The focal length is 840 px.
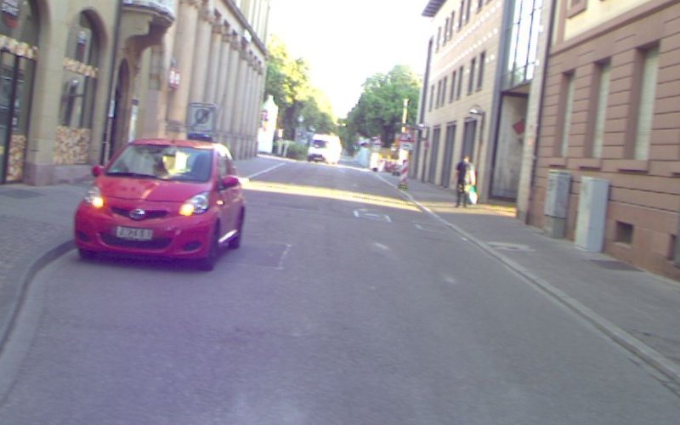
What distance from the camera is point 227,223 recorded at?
10.4 metres

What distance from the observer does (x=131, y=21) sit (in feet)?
65.9

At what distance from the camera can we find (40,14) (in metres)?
15.1

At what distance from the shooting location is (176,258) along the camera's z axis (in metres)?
9.16

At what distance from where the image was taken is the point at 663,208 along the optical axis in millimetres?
15002

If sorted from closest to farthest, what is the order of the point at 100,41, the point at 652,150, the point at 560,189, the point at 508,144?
the point at 652,150
the point at 100,41
the point at 560,189
the point at 508,144

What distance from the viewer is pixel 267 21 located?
2329 inches

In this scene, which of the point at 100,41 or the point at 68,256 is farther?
the point at 100,41

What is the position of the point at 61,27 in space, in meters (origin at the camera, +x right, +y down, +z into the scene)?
(-5.46, -3.48, 15.82)

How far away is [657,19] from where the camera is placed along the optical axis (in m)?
16.1

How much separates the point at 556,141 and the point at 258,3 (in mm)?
31906

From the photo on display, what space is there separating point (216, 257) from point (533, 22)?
2074cm

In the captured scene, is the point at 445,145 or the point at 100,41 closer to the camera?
the point at 100,41

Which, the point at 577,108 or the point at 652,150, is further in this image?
the point at 577,108

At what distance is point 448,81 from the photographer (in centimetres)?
4614

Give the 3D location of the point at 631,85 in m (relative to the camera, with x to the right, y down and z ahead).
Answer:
(5.76, -2.47, 17.14)

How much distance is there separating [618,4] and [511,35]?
44.3ft

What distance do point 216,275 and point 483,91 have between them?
26.9 meters

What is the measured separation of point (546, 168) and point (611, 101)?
5014 millimetres

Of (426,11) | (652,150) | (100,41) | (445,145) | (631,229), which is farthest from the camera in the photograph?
(426,11)

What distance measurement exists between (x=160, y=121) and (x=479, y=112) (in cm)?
1260

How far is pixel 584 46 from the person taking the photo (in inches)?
811

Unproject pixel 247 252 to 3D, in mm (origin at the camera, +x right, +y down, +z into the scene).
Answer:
(-1297, 521, 11611)
